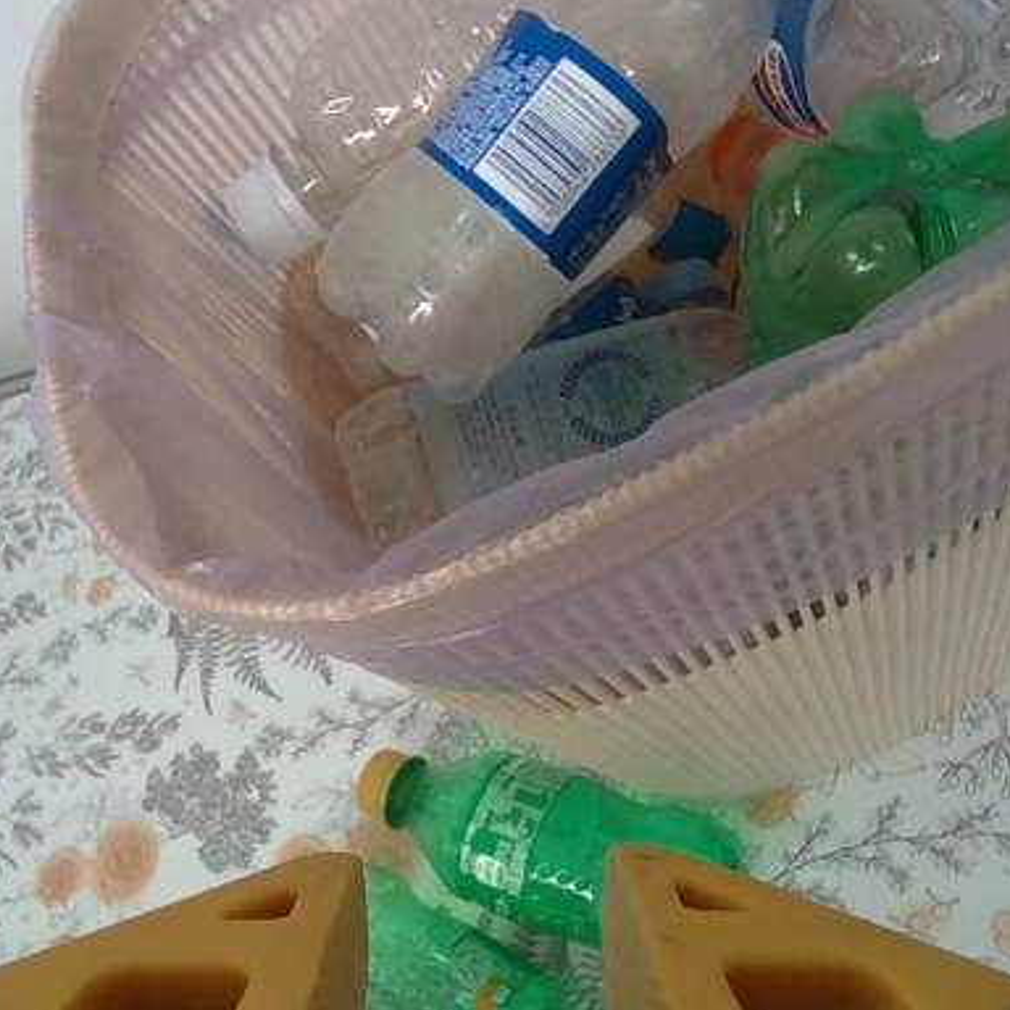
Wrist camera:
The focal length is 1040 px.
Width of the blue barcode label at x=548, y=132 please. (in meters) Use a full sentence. Width-wise, the blue barcode label at x=548, y=132 comes in at 0.050 meters.
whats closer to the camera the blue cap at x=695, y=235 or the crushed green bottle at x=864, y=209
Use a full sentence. Of the blue cap at x=695, y=235 and the crushed green bottle at x=864, y=209, the shallower in depth is the crushed green bottle.
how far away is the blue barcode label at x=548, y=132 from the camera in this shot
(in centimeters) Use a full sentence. The blue barcode label at x=548, y=132 has a depth from the camera of 24.0 centimeters.
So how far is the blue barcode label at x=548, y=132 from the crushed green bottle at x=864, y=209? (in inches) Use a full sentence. Measured point to point, the blue barcode label at x=548, y=132 and the crushed green bottle at x=864, y=209 are 3.1 inches apart.
